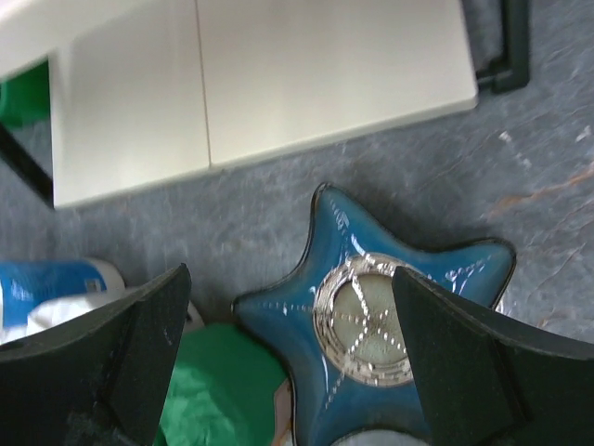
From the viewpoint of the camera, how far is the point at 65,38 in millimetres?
140

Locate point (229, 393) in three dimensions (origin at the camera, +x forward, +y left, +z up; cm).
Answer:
(23.1, 4.2, -10.9)

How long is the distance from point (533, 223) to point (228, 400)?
0.797 ft

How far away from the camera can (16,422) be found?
59mm

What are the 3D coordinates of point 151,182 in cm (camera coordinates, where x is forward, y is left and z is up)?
(37.6, 14.9, 4.3)

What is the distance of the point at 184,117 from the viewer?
360 mm

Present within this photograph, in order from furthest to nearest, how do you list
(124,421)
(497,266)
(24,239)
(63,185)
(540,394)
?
(24,239) > (63,185) > (497,266) > (124,421) > (540,394)

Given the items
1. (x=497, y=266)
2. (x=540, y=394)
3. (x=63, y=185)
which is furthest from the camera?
(x=63, y=185)

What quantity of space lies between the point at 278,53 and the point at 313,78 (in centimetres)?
4.3

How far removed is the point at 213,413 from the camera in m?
0.22

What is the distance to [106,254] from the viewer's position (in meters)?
0.43

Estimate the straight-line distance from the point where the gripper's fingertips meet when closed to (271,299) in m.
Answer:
0.17

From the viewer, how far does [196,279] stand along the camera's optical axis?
37.7cm

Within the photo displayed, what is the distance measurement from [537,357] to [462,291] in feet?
0.68

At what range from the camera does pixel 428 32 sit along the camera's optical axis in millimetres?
269

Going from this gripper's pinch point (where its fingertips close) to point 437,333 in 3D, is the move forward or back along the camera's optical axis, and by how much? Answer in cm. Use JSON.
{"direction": "back", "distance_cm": 4.5}

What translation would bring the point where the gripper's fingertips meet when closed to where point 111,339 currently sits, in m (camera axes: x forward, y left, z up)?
(-0.063, 0.042, -0.007)

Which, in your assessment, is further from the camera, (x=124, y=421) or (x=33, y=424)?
(x=124, y=421)

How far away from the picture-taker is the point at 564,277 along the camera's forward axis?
0.821ft

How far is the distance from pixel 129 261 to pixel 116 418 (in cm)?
35.9

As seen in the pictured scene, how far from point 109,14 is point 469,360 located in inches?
6.31

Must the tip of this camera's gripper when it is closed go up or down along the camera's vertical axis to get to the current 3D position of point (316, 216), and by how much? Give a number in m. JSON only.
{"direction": "up", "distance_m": 0.027}

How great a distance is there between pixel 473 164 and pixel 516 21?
0.10m

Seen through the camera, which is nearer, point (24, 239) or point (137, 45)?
point (137, 45)

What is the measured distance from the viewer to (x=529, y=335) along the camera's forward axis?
0.253 feet

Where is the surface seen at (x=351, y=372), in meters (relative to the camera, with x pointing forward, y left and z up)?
(0.298, -0.046, -0.122)

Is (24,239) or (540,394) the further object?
(24,239)
